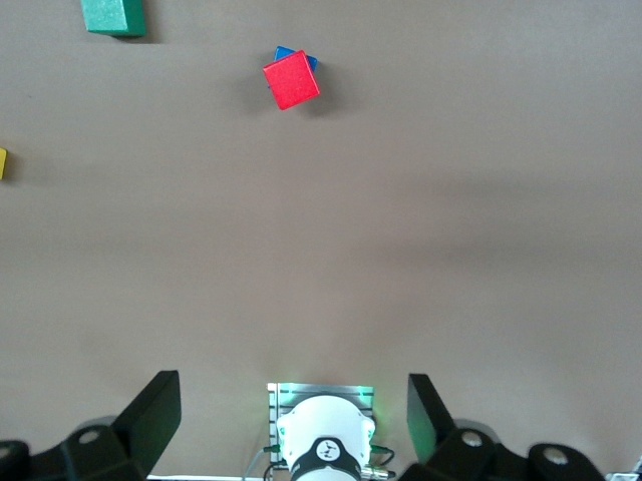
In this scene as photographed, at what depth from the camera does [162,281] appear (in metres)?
0.630

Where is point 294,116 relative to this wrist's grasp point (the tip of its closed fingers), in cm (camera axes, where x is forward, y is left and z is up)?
(36.8, 2.9, 23.2)

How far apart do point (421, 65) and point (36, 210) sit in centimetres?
59.8

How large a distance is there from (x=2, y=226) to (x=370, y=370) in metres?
0.644

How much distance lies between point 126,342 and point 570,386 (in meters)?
0.813

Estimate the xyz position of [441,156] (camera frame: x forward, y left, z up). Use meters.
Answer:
(0.553, -0.169, 0.122)

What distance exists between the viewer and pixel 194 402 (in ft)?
2.403

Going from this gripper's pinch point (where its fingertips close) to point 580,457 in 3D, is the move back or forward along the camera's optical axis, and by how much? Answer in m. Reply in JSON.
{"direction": "back", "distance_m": 0.067}

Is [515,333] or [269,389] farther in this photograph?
[269,389]

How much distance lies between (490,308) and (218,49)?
0.572 m

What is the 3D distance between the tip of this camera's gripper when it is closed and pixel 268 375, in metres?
0.580

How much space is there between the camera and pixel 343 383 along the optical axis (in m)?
0.714

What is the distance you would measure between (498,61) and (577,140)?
0.165 metres

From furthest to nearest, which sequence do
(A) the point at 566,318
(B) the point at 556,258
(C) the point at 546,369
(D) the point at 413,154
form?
(C) the point at 546,369 > (A) the point at 566,318 > (B) the point at 556,258 > (D) the point at 413,154

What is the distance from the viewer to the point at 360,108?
1.731 ft

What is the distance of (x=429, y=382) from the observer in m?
0.136

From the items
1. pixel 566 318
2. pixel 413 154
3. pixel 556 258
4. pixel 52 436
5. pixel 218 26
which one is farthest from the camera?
pixel 52 436

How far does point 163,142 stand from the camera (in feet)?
1.786

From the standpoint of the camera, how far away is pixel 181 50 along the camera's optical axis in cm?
49.9

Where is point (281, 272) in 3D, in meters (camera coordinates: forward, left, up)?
(0.624, 0.068, -0.048)

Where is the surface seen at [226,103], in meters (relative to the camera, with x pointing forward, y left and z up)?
(0.524, 0.132, 0.188)

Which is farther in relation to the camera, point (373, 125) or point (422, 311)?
point (422, 311)

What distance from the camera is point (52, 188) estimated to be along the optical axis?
57.0 centimetres

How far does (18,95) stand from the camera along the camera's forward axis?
20.44 inches

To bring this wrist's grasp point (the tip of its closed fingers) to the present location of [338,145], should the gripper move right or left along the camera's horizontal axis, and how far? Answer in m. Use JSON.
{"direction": "right", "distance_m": 0.032}

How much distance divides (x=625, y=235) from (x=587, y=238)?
5.8 cm
